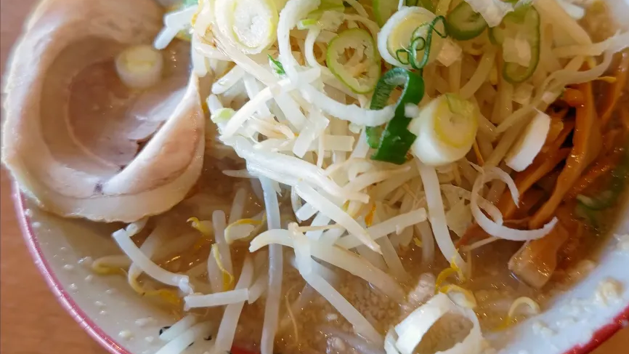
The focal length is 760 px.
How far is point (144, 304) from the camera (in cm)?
23.7
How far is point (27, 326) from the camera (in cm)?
25.6
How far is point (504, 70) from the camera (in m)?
0.235
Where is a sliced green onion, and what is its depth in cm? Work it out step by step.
Location: (400, 122)
Edge pixels: (386, 161), (403, 69)
Size in the image = sqrt((403 - 386)**2 + (161 - 69)**2) = 94 px
True size ~ 2.7 cm
Distance = focal length * true size / size in the image = 760 * 2.7 / 94 = 21.8 cm
